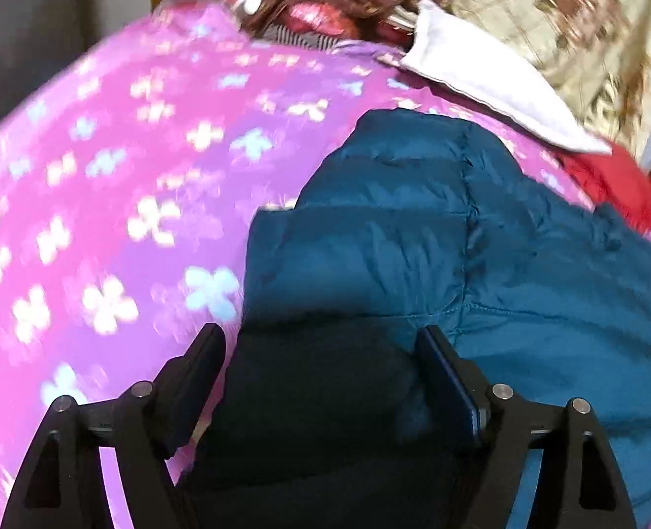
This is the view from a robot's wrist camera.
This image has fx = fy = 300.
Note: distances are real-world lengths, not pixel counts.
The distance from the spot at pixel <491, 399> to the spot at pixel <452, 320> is 6 cm.
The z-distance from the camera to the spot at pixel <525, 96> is 38 cm.
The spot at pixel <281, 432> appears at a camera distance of 10 cm.
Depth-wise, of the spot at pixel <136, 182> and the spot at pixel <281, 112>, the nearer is the spot at pixel <136, 182>.
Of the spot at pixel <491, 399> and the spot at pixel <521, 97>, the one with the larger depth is the spot at pixel <521, 97>.
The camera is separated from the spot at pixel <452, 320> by 13 cm.
